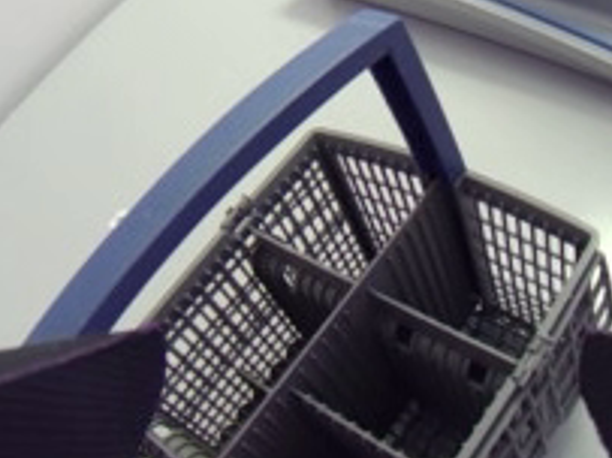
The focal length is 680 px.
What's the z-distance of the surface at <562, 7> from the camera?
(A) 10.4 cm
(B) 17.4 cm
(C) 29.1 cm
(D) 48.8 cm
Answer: D
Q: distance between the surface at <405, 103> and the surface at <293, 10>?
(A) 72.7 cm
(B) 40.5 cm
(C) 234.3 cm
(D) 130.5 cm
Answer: B
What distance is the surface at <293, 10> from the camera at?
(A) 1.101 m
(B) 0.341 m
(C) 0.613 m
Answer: C
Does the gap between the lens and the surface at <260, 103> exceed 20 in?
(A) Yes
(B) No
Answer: B
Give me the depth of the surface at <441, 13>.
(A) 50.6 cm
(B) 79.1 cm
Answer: A
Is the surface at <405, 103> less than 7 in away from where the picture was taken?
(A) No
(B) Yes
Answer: A
